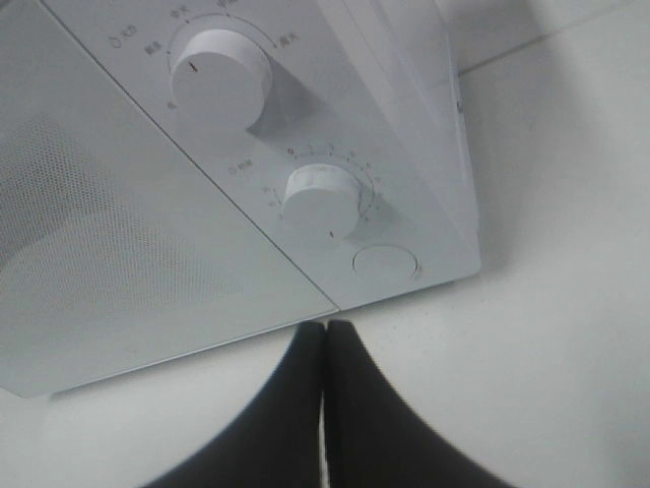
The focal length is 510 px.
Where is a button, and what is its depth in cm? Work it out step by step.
Location: (386, 262)
Edges: (352, 266), (418, 266)
Size in pixels = 418 - 352 = 66 px
True size ≈ 3.7 cm
Depth = focal length * true size / size in pixels = 510 * 3.7 / 66 = 28.6 cm
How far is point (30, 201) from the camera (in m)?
0.266
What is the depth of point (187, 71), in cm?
19.5
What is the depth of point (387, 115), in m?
0.221
